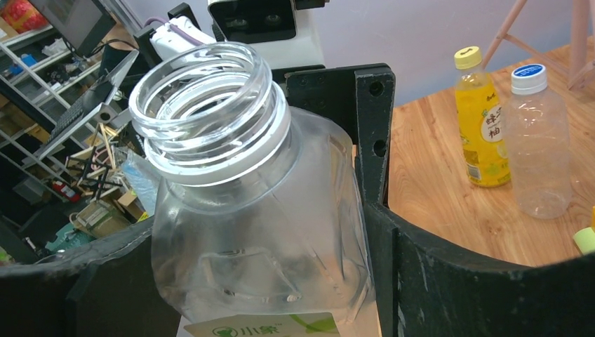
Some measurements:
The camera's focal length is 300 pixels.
To centre the white cap near (530,75) by trimming the frame, which side should I trim, right or left?
A: left B: right
A
In the camera's view, would moving the gripper a little to the left bring it sideways nearer to the white cap near (530,75)?
A: yes B: no
B
